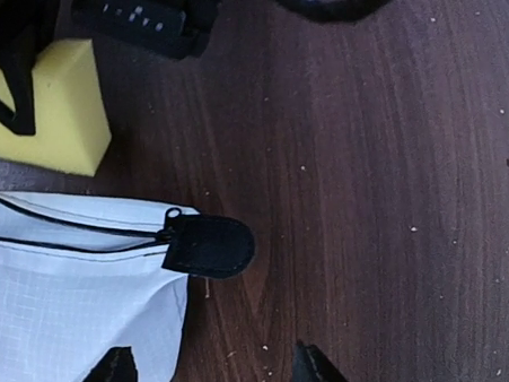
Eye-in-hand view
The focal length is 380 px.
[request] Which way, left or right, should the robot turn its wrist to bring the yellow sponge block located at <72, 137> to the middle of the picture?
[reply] Left
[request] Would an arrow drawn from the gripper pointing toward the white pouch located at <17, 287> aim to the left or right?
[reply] Left
